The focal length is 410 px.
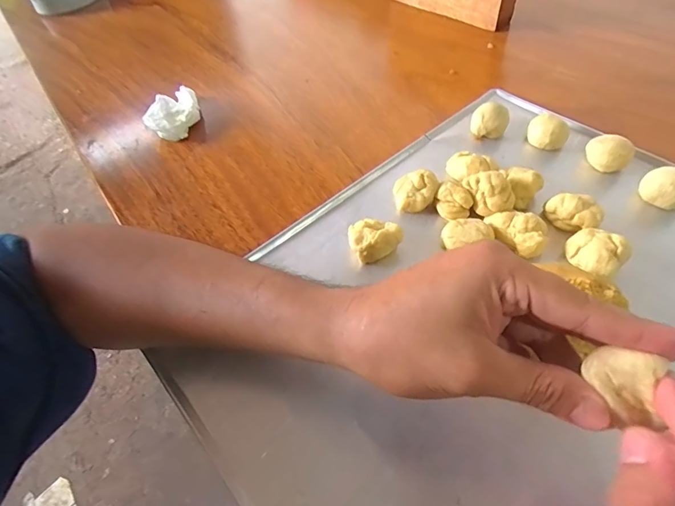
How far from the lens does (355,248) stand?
0.335m

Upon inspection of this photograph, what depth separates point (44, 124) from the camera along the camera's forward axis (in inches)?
82.78

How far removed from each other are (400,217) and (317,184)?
89 millimetres

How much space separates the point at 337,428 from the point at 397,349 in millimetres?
103

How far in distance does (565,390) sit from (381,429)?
0.117 m

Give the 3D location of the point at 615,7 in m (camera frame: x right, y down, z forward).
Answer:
(0.413, -0.365, 0.612)

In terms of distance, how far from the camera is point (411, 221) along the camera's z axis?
1.221 ft

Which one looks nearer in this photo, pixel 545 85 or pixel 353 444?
pixel 353 444

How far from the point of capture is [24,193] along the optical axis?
6.064 feet

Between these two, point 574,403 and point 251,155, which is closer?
point 574,403

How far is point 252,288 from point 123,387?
109.6 cm

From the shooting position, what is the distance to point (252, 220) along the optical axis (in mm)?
384

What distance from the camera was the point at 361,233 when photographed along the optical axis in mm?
335

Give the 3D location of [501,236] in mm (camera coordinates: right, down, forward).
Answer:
(134, -14, 338)

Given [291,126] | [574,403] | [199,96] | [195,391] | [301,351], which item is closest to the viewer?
[574,403]

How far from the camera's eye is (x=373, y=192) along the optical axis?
0.391 m

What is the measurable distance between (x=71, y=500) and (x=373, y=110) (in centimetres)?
109.8

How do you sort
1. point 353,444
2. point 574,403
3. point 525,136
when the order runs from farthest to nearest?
point 525,136, point 353,444, point 574,403

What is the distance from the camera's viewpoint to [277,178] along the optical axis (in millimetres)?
415

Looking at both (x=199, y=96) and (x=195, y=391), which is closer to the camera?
(x=195, y=391)

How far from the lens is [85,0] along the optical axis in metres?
0.803

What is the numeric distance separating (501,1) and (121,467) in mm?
1207

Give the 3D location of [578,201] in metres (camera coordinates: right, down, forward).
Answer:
(0.194, -0.042, 0.331)
